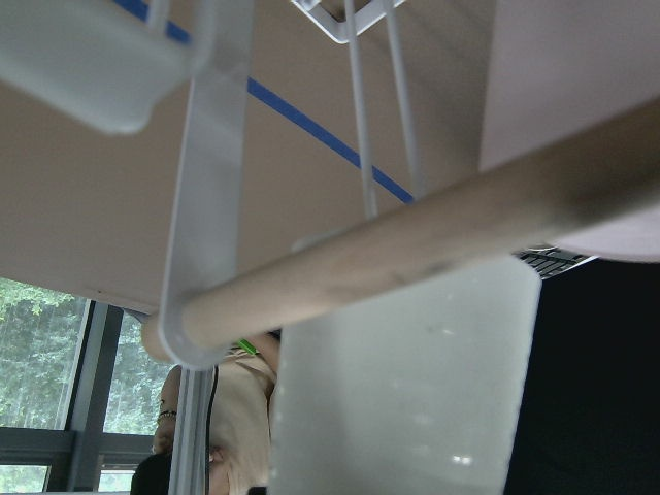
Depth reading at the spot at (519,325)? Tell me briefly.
The camera is 111 mm from the spot at (519,325).

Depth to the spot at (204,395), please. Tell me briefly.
Close to 601 mm.

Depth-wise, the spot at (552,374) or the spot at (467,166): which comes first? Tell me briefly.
Should be the spot at (467,166).

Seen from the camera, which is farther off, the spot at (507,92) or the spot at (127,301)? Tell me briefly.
My answer is the spot at (127,301).

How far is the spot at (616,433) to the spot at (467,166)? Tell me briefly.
Straight line: 238 mm.

